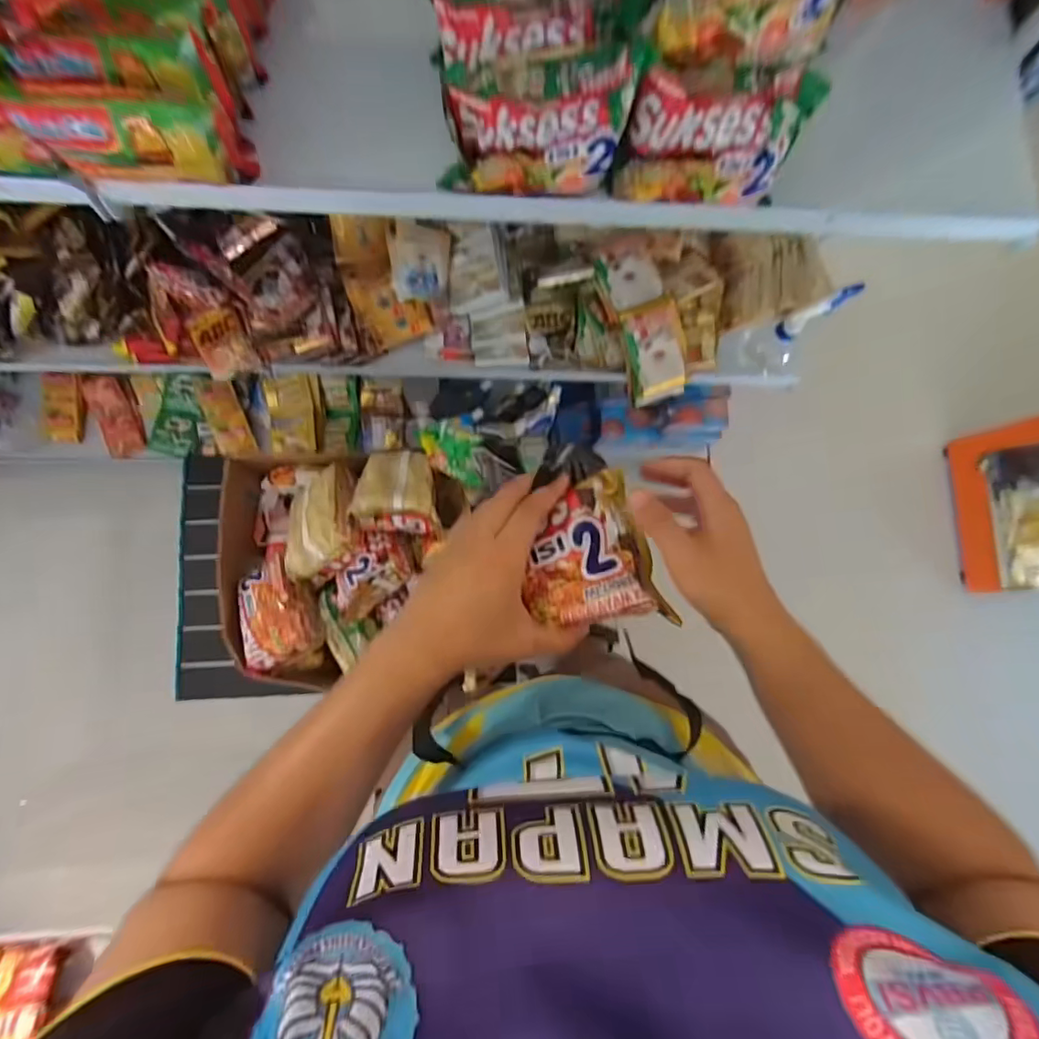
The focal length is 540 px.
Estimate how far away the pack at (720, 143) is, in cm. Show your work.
Edges: (637, 91), (827, 97)
True size: about 15.7 cm
Size in pixels = sqrt((827 - 637)^2 + (97 - 91)^2) = 190 px
Depth = focal length * true size / size in pixels = 540 * 15.7 / 190 = 44.6 cm
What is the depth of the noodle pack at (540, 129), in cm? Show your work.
Edges: (441, 95), (636, 95)
True size: about 15.7 cm
Size in pixels = 636 - 441 = 195 px
Depth = focal length * true size / size in pixels = 540 * 15.7 / 195 = 43.5 cm
